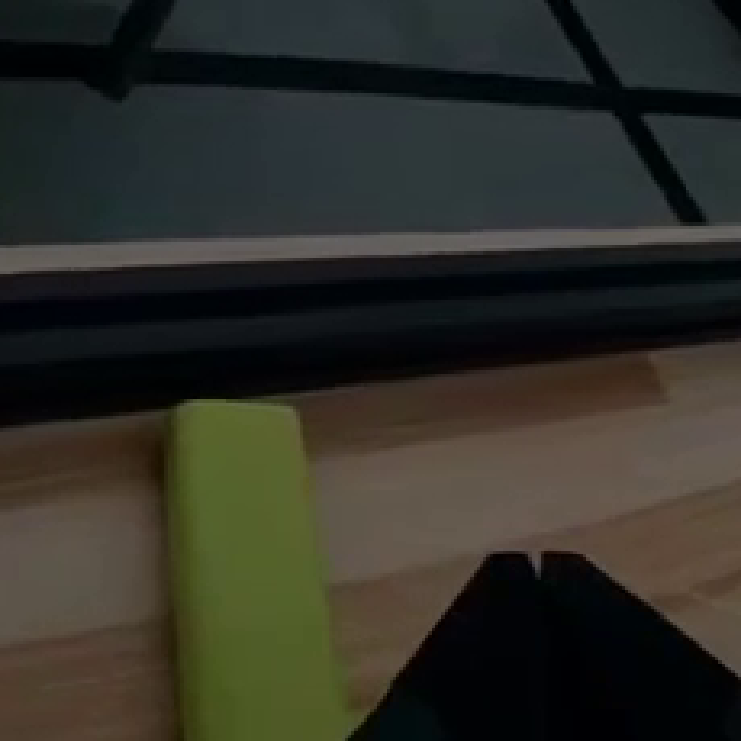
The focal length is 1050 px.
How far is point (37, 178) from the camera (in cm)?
130.2
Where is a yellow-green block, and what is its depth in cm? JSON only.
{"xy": [262, 691], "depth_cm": 16.6}
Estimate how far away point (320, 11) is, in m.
1.730
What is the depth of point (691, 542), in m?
0.243
